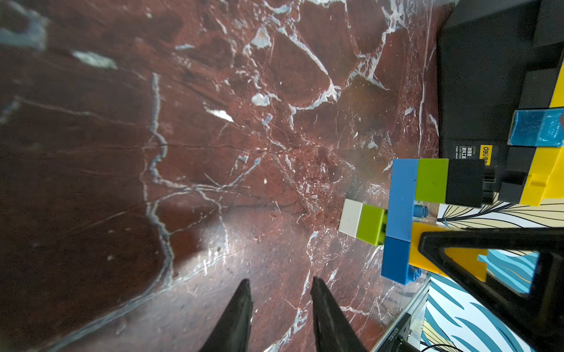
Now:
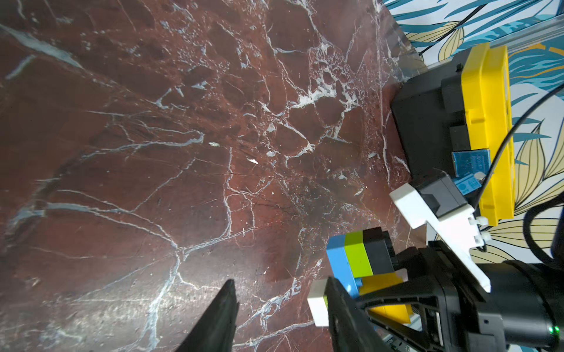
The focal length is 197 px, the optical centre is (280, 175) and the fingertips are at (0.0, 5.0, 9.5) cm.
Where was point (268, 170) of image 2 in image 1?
[257, 135]
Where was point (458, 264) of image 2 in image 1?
out of view
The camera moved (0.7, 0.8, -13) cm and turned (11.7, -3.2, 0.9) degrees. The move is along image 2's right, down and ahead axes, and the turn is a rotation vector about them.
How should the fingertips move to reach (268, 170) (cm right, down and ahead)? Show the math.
Same point in image 1: (257, 135)
Lens distortion: small
Without the rotation = (257, 135) rotated by (-11.7, 3.2, -0.9) degrees = (268, 176)
Shift in y = 176 - 170 = 6 px, too small to triangulate
Estimated depth ≈ 25.3 cm
Right of the camera = (x - centre x) · depth / focal length = (268 - 280) · 25.3 / 197 = -1.5 cm
Down from the camera = (y - centre y) · depth / focal length = (170 - 175) · 25.3 / 197 = -0.6 cm
From the fingertips = (right, down, depth) - fingertips = (-1.5, -0.6, 25.3) - (0.0, 5.0, 9.5) = (-1.5, -5.6, 15.8) cm
Is that point where the fingertips would close? no
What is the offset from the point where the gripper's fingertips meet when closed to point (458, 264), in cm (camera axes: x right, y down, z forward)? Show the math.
Same point in image 1: out of view, so can't triangulate
Estimated depth ≈ 17.9 cm
Right of the camera ≈ 16.2 cm
Down from the camera ≈ 7.6 cm
From the fingertips = (right, down, depth) - fingertips = (16.2, 7.6, 17.9) - (0.0, 5.0, 9.5) = (16.2, 2.6, 8.4) cm
Is that point where the fingertips would close? no
